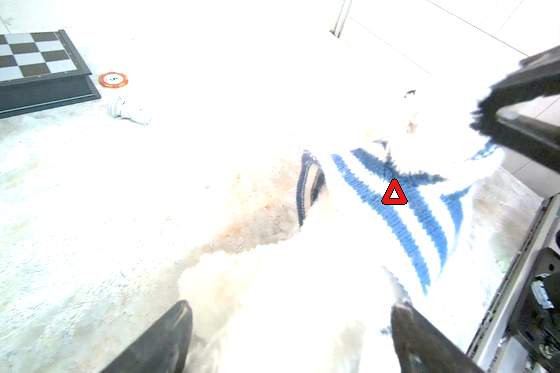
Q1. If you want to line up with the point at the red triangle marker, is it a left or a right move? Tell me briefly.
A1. Right, I think.

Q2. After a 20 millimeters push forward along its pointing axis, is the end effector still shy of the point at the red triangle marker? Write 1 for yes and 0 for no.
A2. 1

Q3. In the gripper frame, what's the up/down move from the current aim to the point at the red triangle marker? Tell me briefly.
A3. Go 34 millimeters up.

